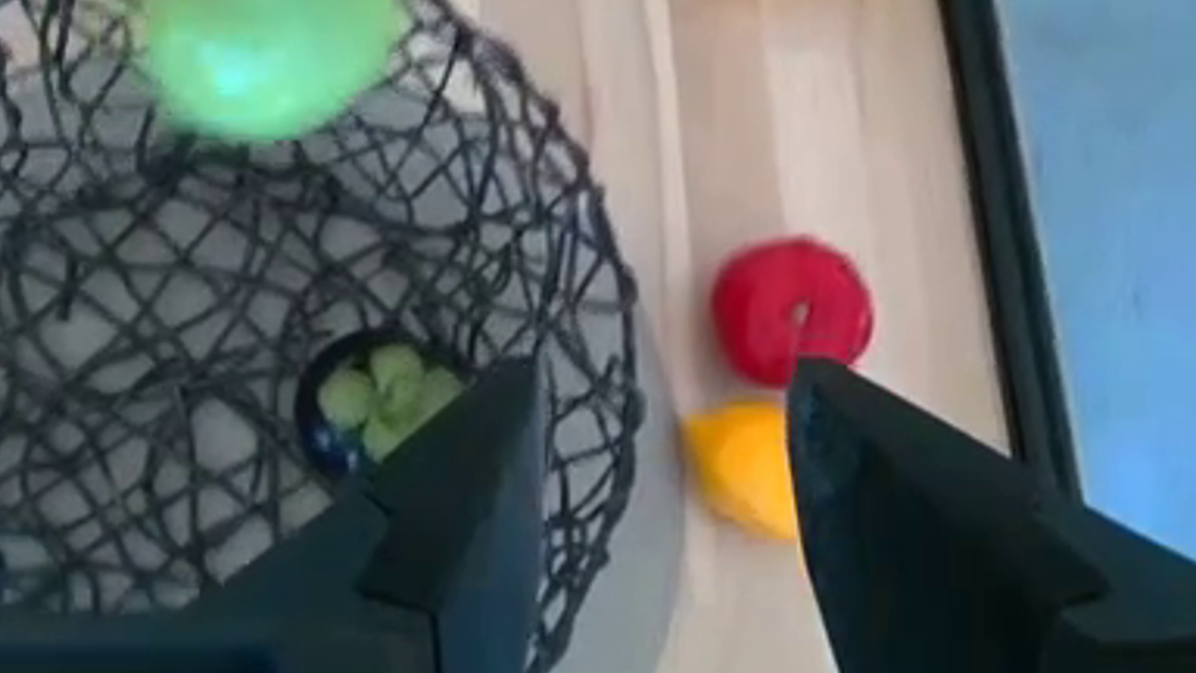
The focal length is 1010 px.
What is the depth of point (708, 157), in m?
0.49
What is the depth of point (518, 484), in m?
0.09
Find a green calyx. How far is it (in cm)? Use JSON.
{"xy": [384, 394], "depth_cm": 36.4}
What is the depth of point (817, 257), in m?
0.43
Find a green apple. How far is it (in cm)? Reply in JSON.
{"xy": [275, 7], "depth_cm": 27.2}
